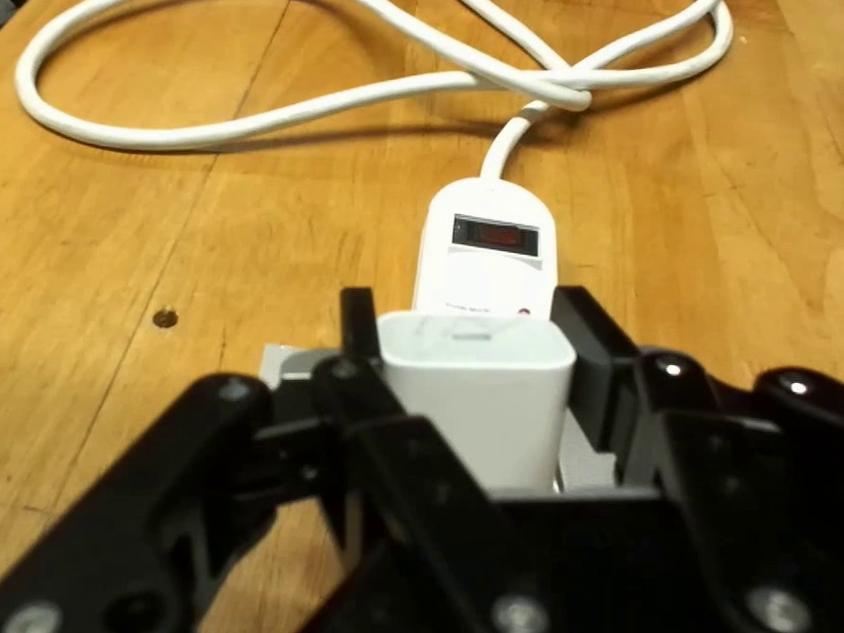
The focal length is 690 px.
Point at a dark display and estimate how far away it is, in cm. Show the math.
Location: (474, 232)
Endpoints: (452, 228), (538, 243)
Span in the image = √((538 − 452)² + (243 − 228)²) = 87 px
Real span ≈ 3.2 cm
Distance from the camera = focal length × real span ÷ span in the image = 690 × 3.2 ÷ 87 = 25.4 cm
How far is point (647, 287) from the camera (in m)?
0.294
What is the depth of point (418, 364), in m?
0.147
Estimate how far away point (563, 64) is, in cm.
38.3
